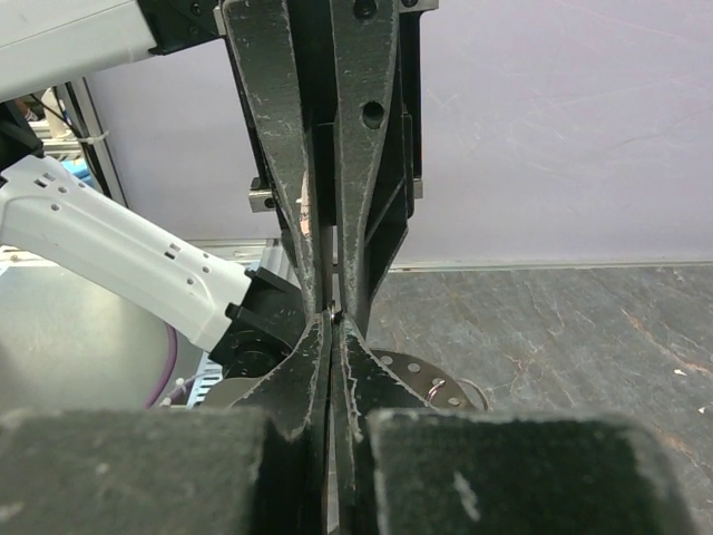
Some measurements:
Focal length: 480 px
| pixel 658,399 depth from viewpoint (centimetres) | 48.4 |
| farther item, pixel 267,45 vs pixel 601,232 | pixel 601,232 |
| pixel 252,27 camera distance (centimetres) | 15.6 |
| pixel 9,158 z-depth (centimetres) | 33.0 |
